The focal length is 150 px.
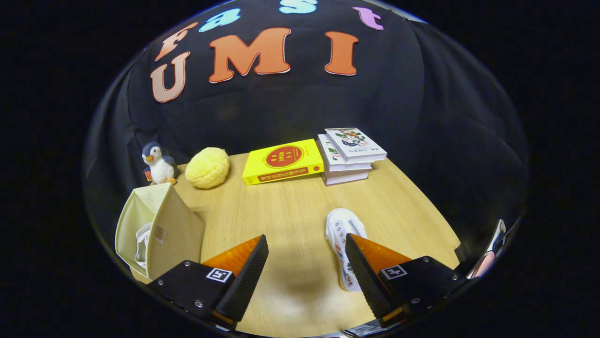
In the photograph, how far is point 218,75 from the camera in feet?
1.462

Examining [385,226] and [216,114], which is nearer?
[385,226]

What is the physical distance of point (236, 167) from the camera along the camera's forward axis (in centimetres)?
57.2

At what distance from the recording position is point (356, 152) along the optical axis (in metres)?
0.474

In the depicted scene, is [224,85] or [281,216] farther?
[224,85]

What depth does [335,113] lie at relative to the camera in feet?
2.198

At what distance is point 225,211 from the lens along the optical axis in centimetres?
39.5

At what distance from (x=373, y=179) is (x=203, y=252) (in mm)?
591

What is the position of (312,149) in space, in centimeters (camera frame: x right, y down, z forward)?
(2.9, -10.4, 53.9)

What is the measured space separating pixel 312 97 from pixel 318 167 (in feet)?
1.272

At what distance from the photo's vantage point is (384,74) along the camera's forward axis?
0.538 m

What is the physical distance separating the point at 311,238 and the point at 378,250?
26.3cm

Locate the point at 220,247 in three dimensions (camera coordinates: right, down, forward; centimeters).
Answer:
(-21.0, 20.7, 30.0)

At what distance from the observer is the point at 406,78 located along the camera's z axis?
1.749ft

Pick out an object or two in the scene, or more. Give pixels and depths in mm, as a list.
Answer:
- yellow book (283,162): 500 mm

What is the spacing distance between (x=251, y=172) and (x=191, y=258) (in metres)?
0.349

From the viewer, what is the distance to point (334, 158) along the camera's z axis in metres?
0.500

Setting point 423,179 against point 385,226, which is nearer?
point 385,226
